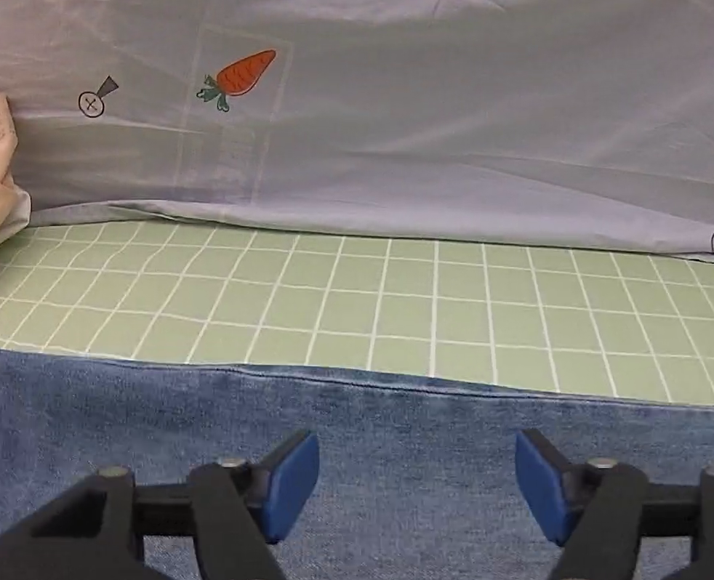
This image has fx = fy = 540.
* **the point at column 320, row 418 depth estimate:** 27.4 cm
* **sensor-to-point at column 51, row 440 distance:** 25.3 cm
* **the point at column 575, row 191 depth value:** 43.3 cm
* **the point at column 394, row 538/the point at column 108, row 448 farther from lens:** The point at column 108, row 448
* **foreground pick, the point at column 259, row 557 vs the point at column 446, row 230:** The point at column 259, row 557
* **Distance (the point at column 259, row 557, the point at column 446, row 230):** 38.9 cm
